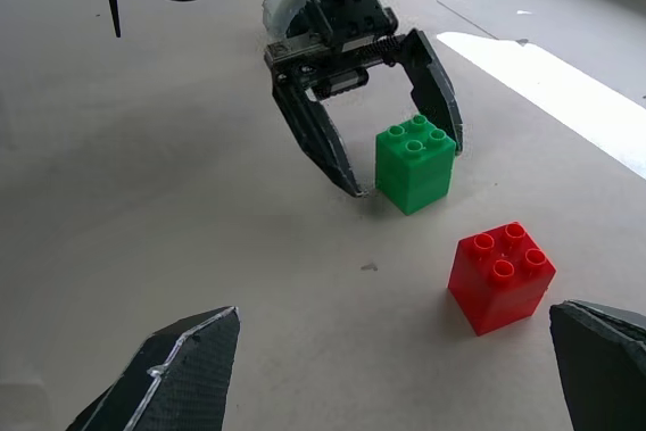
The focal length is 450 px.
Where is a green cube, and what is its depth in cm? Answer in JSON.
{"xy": [415, 152], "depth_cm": 21.7}
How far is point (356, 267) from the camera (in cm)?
22.5
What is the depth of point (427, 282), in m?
0.219
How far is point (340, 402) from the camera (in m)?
0.185
